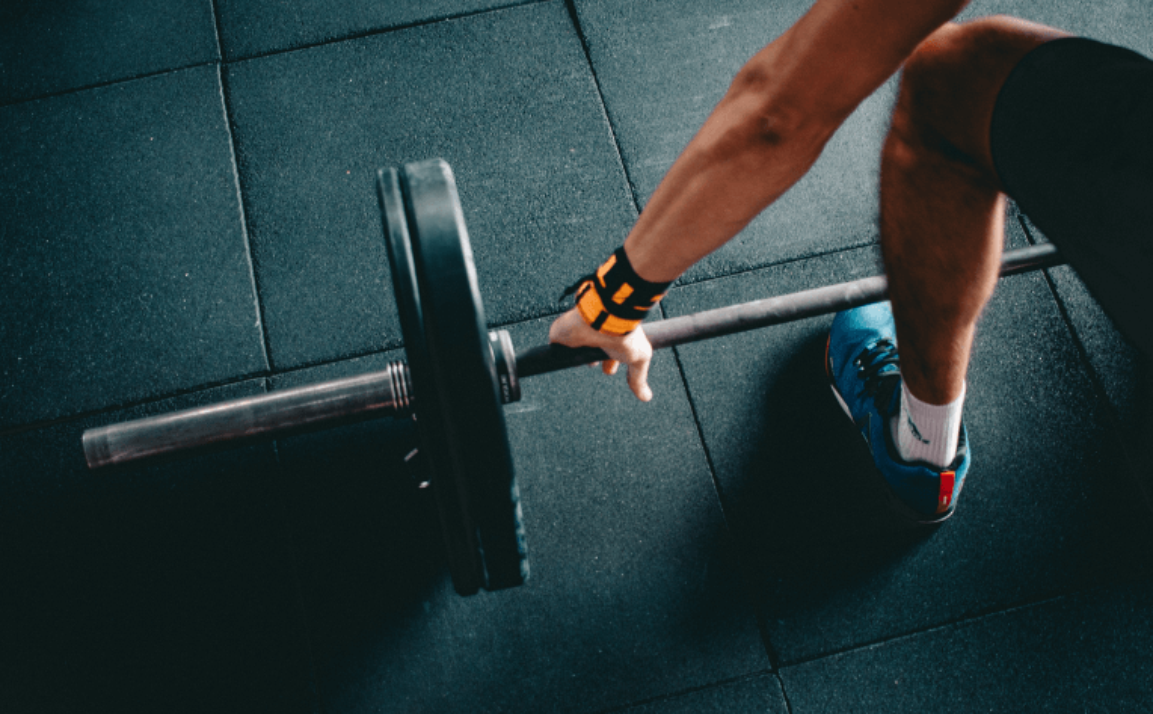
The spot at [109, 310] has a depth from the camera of 4 feet.
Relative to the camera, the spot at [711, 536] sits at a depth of 4 feet.
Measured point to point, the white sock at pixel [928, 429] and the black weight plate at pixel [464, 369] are 2 feet apart.
